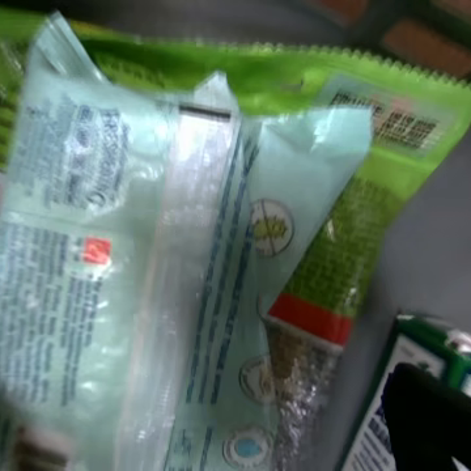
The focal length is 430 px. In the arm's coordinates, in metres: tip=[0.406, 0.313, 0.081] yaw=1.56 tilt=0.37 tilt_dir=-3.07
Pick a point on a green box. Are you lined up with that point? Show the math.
Green box: pixel (470, 365)
Spot straight below the gripper: (172, 383)
Gap right in the image ~ 0.077 m
Gap up in the image ~ 0.000 m
Image right, in the arm's axes = (cos(yaw), sin(yaw)) = (cos(1.56), sin(1.56)) = (0.011, 1.000)
Image up, in the arm's axes = (-sin(yaw), cos(yaw)) = (-1.000, 0.011)
Move = gap right * image right + gap up * image up = 0.077 * (0.011, 1.000) + 0.000 * (-1.000, 0.011) = (0.001, 0.077) m
New position = tip + move = (0.406, 0.313) + (0.001, 0.077) = (0.407, 0.390) m
Length of the move = sqrt(0.001**2 + 0.077**2) = 0.077 m
Lined up (within 0.02 m)? 0.077 >= 0.02, so no
